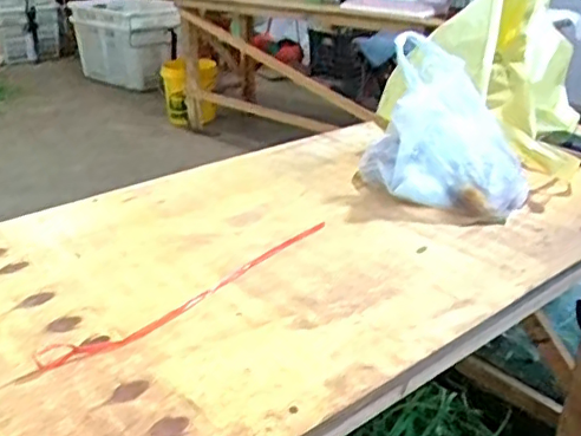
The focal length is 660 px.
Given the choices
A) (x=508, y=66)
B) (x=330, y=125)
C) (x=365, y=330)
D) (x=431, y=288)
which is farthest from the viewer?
(x=330, y=125)

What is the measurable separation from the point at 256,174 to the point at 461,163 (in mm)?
268

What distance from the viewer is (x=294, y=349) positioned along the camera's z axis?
51.2 centimetres

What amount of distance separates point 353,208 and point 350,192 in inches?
2.02

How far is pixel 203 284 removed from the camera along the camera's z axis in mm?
624

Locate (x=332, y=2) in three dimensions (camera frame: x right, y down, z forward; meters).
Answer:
(0.167, -0.856, 2.641)

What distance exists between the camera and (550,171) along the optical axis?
0.847 meters

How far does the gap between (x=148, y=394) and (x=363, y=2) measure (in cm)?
218.8

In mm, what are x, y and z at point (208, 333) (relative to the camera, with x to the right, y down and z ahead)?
(-67, 95, 542)

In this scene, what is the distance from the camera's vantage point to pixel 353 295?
1.930ft

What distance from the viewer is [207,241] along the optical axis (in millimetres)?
691

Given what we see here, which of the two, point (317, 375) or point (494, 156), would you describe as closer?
point (317, 375)

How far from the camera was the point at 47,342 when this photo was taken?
528 mm

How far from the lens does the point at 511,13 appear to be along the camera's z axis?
3.519ft

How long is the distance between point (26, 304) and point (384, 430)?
647 mm

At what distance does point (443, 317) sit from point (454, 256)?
105 mm

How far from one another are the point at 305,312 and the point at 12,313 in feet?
0.815

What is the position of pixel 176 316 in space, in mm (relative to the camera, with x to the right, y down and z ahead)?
(-96, 83, 557)

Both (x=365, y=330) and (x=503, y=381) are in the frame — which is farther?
(x=503, y=381)

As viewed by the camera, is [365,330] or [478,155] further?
[478,155]

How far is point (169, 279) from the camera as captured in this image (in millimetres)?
624

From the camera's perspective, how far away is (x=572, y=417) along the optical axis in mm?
1015

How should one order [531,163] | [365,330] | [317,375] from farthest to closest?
[531,163], [365,330], [317,375]
